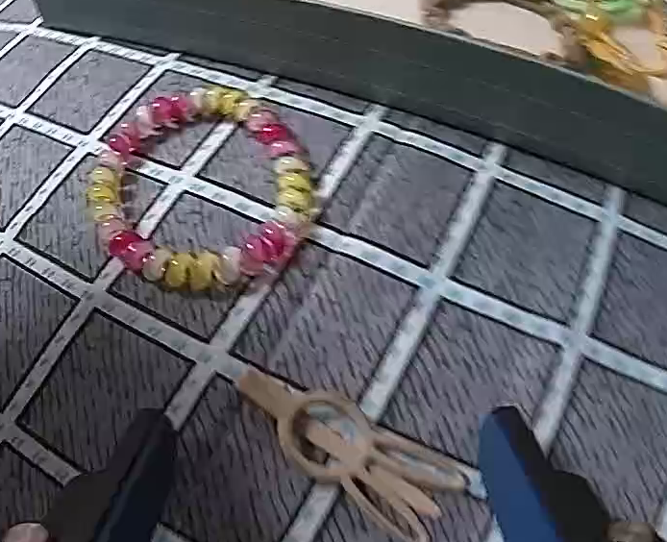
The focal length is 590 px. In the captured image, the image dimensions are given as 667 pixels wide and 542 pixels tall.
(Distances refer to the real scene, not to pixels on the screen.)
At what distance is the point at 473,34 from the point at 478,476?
0.149m

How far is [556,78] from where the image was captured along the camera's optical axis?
5.62 inches

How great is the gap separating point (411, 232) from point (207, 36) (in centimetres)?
9.7

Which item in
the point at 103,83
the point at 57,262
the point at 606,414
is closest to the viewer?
the point at 606,414

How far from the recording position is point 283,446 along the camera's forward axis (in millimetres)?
128

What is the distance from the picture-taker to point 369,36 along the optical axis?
158mm

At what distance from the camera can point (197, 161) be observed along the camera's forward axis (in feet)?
0.564

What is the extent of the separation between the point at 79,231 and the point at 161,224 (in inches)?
1.01

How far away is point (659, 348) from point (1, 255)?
188mm

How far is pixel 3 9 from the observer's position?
0.754 ft

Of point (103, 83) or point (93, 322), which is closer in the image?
point (93, 322)

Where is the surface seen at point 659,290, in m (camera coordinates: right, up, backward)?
(0.091, -0.005, -0.147)

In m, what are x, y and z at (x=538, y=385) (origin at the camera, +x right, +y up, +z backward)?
(0.049, -0.028, -0.135)

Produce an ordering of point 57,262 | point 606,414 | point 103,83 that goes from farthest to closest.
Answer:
point 103,83, point 57,262, point 606,414

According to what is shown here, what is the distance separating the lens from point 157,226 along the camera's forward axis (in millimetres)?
160

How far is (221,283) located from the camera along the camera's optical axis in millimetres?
149

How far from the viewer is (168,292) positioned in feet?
0.489

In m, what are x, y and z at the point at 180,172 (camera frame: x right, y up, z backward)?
(-0.045, 0.029, -0.170)

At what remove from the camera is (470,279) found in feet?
0.494

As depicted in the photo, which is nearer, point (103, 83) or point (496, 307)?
point (496, 307)

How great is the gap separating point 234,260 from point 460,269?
0.058 metres

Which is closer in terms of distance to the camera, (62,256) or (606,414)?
(606,414)

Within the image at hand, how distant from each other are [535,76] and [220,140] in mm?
95
